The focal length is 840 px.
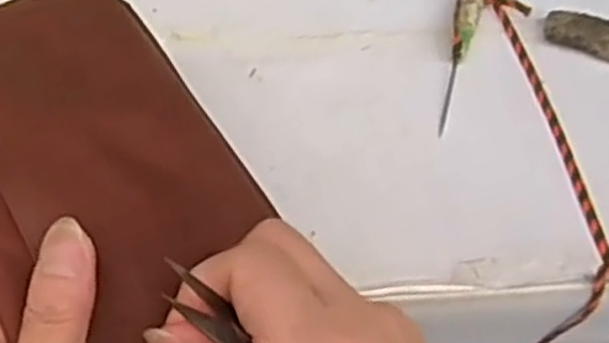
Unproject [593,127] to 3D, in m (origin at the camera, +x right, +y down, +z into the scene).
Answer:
(0.145, -0.021, 0.454)

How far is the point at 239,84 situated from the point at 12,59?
14.5 centimetres

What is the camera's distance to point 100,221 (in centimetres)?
28.3

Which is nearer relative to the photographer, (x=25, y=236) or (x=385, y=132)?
(x=25, y=236)

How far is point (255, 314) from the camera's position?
0.25m

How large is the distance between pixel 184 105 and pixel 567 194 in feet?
0.66

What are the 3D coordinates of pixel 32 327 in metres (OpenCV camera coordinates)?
(-0.085, 0.049, 0.254)

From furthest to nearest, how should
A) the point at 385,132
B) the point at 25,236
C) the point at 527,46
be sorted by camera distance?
1. the point at 527,46
2. the point at 385,132
3. the point at 25,236

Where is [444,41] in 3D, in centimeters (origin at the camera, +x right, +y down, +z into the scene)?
(7.3, -6.8, 46.8)

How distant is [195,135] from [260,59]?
0.422ft

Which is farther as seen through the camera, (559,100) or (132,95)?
(559,100)

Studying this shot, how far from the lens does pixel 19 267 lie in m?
0.27

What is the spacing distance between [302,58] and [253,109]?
0.04 m

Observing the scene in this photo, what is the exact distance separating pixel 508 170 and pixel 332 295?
7.95 inches

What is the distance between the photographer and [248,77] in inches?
17.19

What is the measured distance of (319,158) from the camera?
418mm

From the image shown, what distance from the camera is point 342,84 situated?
44.5 centimetres

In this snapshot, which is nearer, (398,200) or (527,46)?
(398,200)

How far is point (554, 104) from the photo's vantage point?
46.0cm

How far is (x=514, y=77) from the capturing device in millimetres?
468

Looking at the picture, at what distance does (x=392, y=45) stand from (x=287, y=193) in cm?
11.2

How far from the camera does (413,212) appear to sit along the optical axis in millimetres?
409

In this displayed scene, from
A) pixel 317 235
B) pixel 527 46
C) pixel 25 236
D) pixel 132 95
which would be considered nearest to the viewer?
pixel 25 236
